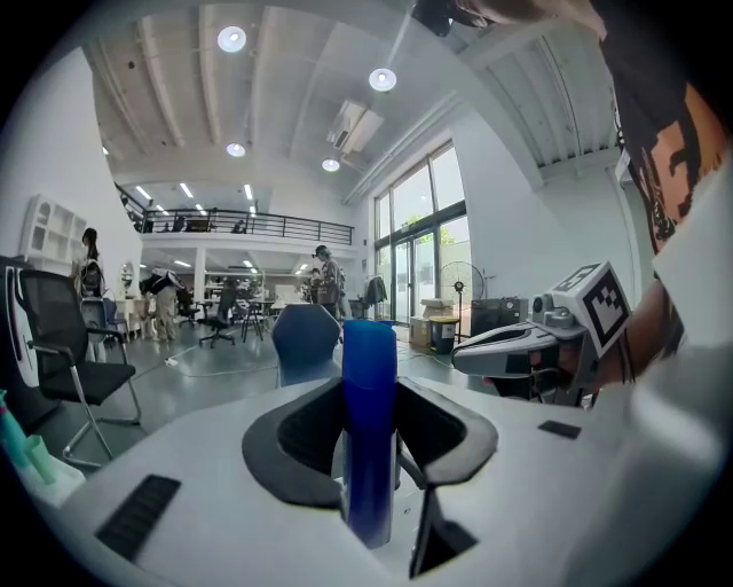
(1) Which is at a greater distance from the camera, the surface at (439,166) or the surface at (426,328)? Format: JSON
Solution: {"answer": "surface at (439,166)"}
(2) Which is at a greater distance from the camera, the surface at (364,137) or the surface at (238,192)? Format: JSON
Solution: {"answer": "surface at (238,192)"}
(3) Which is at a greater distance from the camera, the surface at (317,186) or the surface at (452,344)? Format: JSON
Solution: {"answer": "surface at (317,186)"}
(4) Would the surface at (257,163) be more than 10 m from the camera in this shot? Format: JSON
Solution: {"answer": false}
